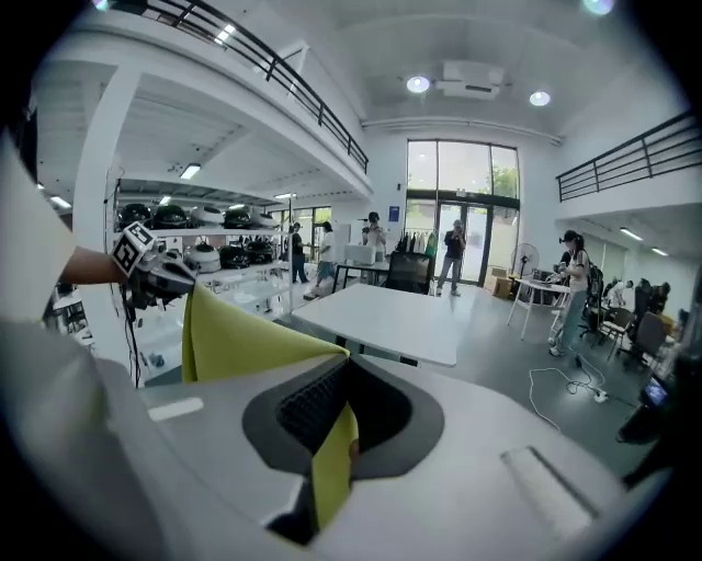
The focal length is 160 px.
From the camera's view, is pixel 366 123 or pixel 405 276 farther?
pixel 366 123

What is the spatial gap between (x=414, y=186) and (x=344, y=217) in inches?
90.78

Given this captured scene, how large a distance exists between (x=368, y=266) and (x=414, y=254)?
66.1 cm

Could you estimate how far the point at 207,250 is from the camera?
1322 millimetres

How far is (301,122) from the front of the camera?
64.96 inches

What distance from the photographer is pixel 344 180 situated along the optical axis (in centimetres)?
316.7

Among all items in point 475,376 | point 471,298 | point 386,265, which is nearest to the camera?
point 475,376

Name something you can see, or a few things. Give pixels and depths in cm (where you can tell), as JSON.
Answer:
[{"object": "table", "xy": [384, 321], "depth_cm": 71.5}, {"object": "tablecloth", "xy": [328, 466]}]

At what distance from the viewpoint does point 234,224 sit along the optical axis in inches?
59.37

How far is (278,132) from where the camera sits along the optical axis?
58.67 inches

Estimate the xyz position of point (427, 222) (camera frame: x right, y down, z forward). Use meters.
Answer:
(2.198, -1.475, 4.456)

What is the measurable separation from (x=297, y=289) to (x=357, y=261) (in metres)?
2.380

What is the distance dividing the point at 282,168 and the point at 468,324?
4.472m

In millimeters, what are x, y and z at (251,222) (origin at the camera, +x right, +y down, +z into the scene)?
(-1113, -569, 1654)

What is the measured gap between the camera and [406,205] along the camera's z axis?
4.518 metres

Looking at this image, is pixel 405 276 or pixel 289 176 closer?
pixel 405 276

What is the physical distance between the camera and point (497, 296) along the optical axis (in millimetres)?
3322

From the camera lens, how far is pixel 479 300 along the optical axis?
120.02 inches
